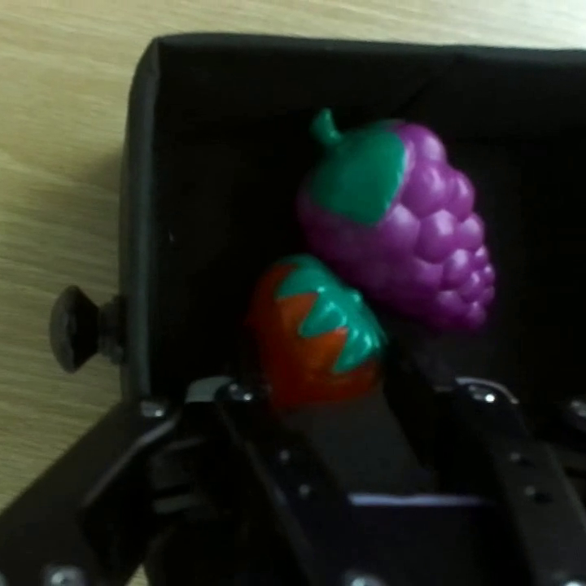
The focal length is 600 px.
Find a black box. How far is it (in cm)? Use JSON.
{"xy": [140, 203], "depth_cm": 13.7}
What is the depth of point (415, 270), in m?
0.164
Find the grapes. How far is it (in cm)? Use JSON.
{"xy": [417, 235], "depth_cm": 16.1}
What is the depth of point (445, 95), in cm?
17.0
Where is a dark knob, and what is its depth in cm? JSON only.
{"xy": [74, 329], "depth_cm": 15.8}
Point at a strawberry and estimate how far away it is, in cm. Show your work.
Pixel: (302, 345)
Opposite edges: (295, 255), (336, 401)
Apparent size = √((336 − 295)² + (401 − 255)²) = 152 px
True size ≈ 4.3 cm
Distance from the camera = focal length × true size ÷ apparent size = 600 × 4.3 ÷ 152 = 17.0 cm
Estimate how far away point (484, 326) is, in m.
0.214
